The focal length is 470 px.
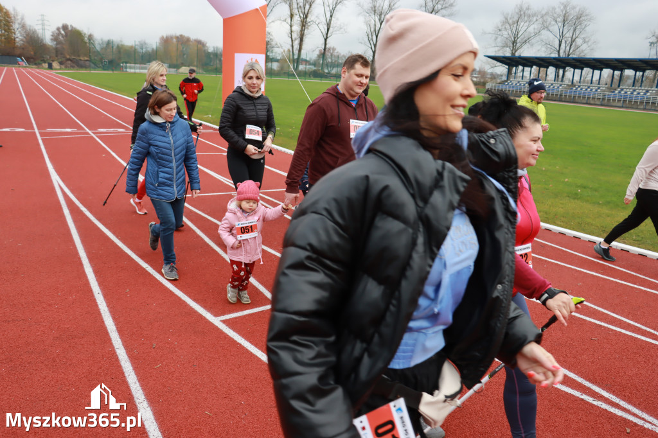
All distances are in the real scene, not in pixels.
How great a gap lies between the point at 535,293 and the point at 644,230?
24.6ft

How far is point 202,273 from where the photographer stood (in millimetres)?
5477

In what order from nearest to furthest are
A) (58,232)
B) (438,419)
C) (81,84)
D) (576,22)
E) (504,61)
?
(438,419) < (58,232) < (81,84) < (504,61) < (576,22)

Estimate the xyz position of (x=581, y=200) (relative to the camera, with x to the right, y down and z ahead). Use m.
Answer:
(5.41, -0.39, 10.03)

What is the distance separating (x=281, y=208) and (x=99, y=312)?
6.58 feet

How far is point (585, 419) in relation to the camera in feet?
11.1

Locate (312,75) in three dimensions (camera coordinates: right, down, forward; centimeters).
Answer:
(-274, -2402, 7838)

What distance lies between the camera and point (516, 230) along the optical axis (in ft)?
9.37

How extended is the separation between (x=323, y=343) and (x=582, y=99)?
200 feet

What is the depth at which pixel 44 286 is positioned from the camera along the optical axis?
16.1ft

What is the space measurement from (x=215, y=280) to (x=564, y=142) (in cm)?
1792

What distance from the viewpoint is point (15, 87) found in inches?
1325

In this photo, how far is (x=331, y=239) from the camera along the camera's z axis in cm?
109

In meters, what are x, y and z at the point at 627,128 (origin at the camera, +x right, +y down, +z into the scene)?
(16.76, -5.07, 26.31)

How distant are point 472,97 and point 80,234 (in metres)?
6.43

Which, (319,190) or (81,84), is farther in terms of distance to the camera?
(81,84)

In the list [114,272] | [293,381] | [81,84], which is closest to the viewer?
[293,381]

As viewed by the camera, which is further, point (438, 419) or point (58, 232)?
point (58, 232)

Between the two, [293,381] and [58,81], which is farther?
[58,81]

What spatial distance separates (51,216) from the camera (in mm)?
7160

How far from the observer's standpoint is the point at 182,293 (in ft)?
16.3

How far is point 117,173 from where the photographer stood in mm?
10133

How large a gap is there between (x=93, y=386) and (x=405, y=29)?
341 cm
